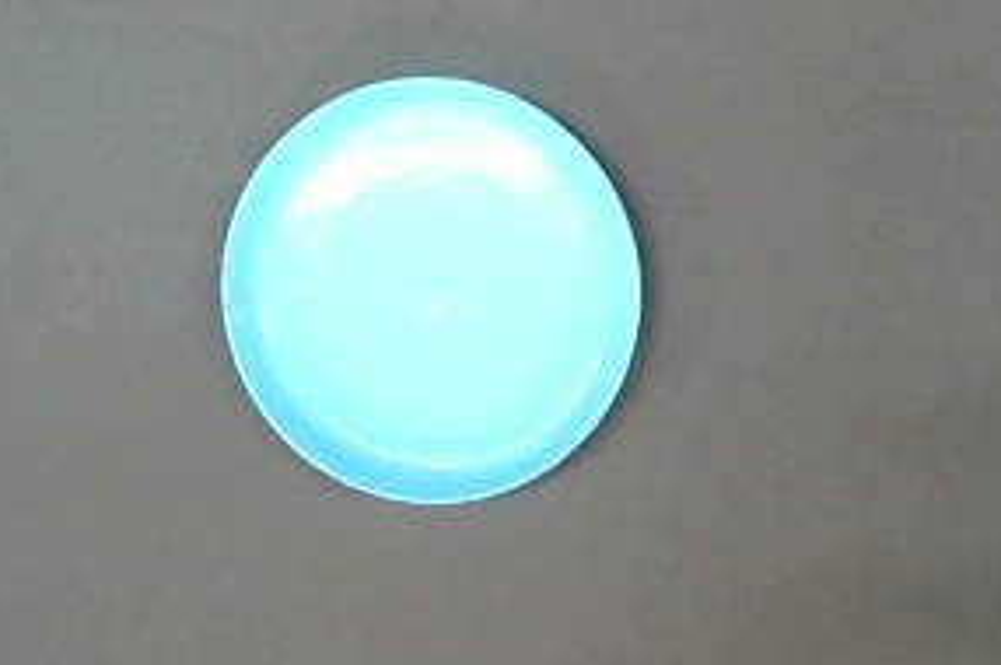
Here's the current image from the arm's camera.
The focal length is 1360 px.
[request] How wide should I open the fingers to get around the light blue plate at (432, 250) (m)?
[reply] 0.184 m, roughly.
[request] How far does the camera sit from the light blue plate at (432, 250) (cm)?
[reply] The depth is 60.0 cm.
